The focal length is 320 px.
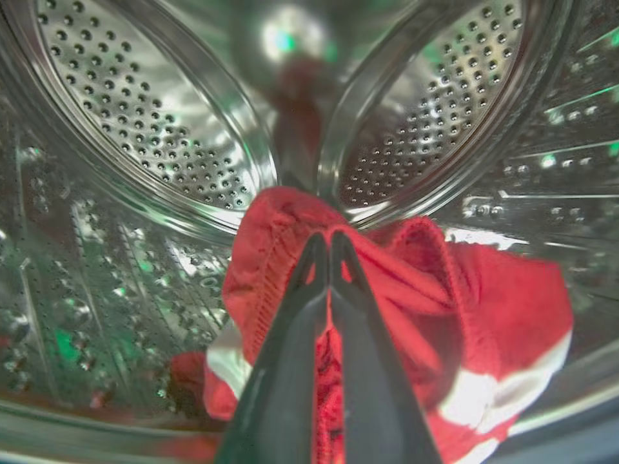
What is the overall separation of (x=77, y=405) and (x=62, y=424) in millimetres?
11

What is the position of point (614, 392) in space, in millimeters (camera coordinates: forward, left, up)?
(141, -149, -79)

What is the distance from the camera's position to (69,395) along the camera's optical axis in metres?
0.164

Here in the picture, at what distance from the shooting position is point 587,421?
0.144m

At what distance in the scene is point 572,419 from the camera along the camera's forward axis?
0.149 meters

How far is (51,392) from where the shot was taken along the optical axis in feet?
0.517

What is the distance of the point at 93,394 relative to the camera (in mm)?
175

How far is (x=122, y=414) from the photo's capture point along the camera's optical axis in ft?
0.589

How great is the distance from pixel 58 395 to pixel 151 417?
0.050 metres

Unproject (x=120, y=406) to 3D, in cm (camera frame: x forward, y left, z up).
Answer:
(18.2, 10.4, -9.6)

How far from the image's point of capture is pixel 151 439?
0.178 metres

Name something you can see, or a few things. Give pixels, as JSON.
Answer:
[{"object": "perforated steel drum", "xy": [150, 129]}]

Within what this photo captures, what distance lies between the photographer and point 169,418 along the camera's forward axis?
19.3 centimetres
